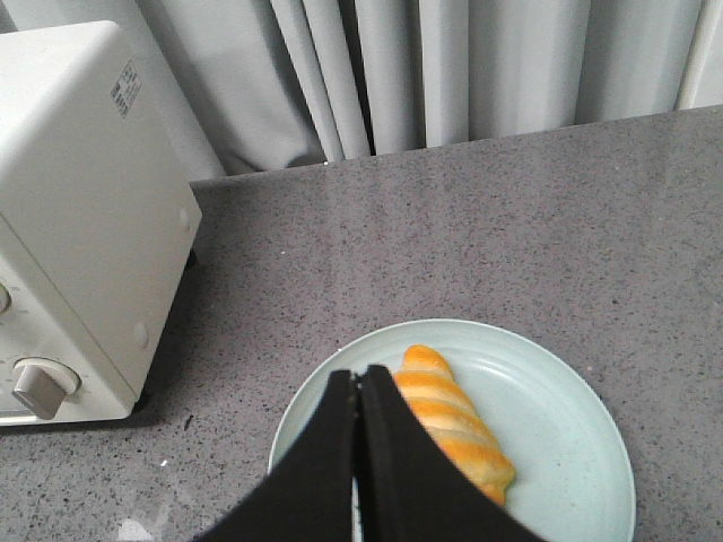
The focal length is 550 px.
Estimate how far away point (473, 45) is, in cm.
52.7
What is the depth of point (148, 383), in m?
0.405
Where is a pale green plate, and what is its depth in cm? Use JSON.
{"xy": [571, 494], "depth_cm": 30.8}
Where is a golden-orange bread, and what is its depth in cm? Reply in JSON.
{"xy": [437, 401], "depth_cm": 31.5}
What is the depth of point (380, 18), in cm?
49.2
